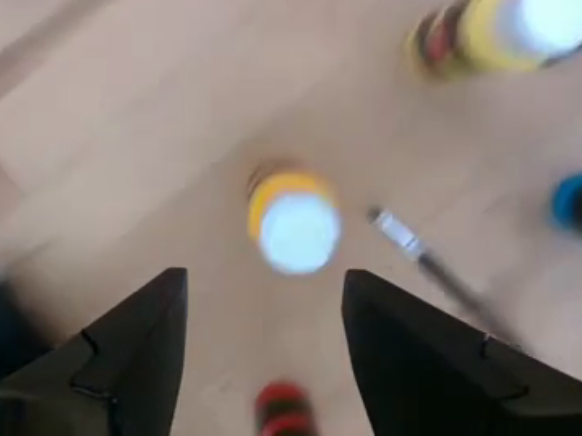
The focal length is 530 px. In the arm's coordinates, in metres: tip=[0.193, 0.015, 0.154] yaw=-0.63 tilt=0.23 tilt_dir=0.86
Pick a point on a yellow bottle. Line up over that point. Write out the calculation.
Yellow bottle: pixel (295, 221)
Where the gripper would land: (230, 197)
Offset right in the image ≈ 0.018 m
Offset up in the image ≈ 0.003 m
Image right, in the arm's axes = (cos(yaw), sin(yaw)) = (cos(-0.63), sin(-0.63)) = (0.808, -0.589)
Image up, in the arm's axes = (-sin(yaw), cos(yaw)) = (0.589, 0.808)
Move = offset right × image right + offset up × image up = 0.018 × (0.808, -0.589) + 0.003 × (0.589, 0.808) = (0.016, -0.008) m
Target = tip + move = (0.193, 0.015) + (0.016, -0.008) = (0.209, 0.007) m
Length of the move = √(0.016² + (-0.008)²) = 0.018 m
Lined up before moving (within 0.02 m)? 0.018 < 0.02, so yes
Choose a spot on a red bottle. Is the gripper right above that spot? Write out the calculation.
Red bottle: pixel (287, 430)
Where the gripper would land: (230, 197)
Offset right in the image ≈ 0.026 m
Offset up in the image ≈ -0.109 m
Image right, in the arm's axes = (cos(yaw), sin(yaw)) = (cos(-0.63), sin(-0.63)) = (0.808, -0.589)
Image up, in the arm's axes = (-sin(yaw), cos(yaw)) = (0.589, 0.808)
Move = offset right × image right + offset up × image up = 0.026 × (0.808, -0.589) + (-0.109) × (0.589, 0.808) = (-0.043, -0.103) m
Target = tip + move = (0.193, 0.015) + (-0.043, -0.103) = (0.150, -0.088) m
Length of the move = √((-0.043)² + (-0.103)²) = 0.112 m
Lined up (within 0.02 m)? 0.112 ≥ 0.02, so no
